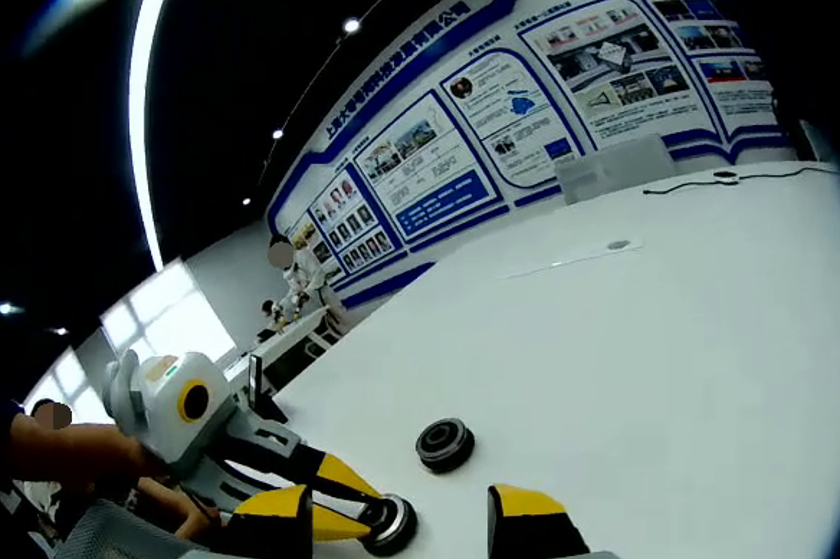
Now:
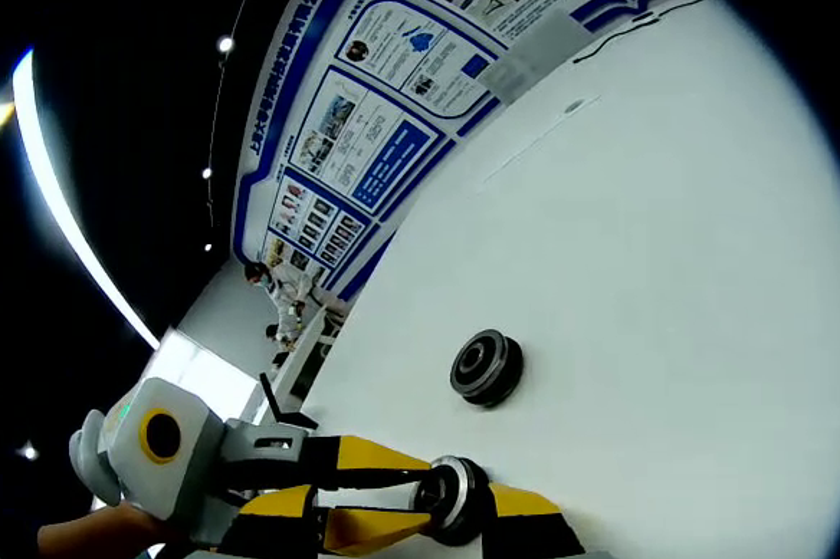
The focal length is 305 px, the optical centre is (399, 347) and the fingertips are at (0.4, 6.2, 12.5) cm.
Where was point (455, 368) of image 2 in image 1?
[422, 437]
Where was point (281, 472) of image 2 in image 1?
[271, 460]
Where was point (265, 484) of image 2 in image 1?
[257, 466]
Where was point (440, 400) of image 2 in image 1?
[403, 453]
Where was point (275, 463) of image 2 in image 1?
[269, 452]
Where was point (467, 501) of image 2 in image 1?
[398, 529]
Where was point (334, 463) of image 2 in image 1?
[315, 470]
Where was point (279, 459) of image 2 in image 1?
[273, 450]
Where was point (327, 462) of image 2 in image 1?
[310, 467]
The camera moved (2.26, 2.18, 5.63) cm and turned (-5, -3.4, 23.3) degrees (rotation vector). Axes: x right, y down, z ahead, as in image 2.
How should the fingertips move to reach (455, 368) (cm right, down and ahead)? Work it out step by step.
In image 1: (422, 437)
Lens distortion: too large to triangulate
Estimated depth ≈ 18.0 cm
Right of the camera = (x - centre x) × depth / focal length = (455 - 399) × 18.0 / 305 = 3.3 cm
Down from the camera = (y - centre y) × depth / focal length = (368 - 347) × 18.0 / 305 = 1.2 cm
From the fingertips = (right, down, depth) - fingertips = (3.3, 1.2, 18.0) - (0.4, 6.2, 12.5) = (2.9, -5.0, 5.5) cm
Between the fingers? no
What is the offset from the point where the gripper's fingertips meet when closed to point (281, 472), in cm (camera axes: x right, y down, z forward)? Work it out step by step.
In image 1: (271, 460)
Lens distortion: too large to triangulate
Estimated depth ≈ 14.7 cm
Right of the camera ≈ -6.5 cm
Down from the camera ≈ 6.8 cm
From the fingertips = (right, down, depth) - fingertips = (-6.5, 6.8, 14.7) - (0.4, 6.2, 12.5) = (-6.9, 0.6, 2.2) cm
Between the fingers? no
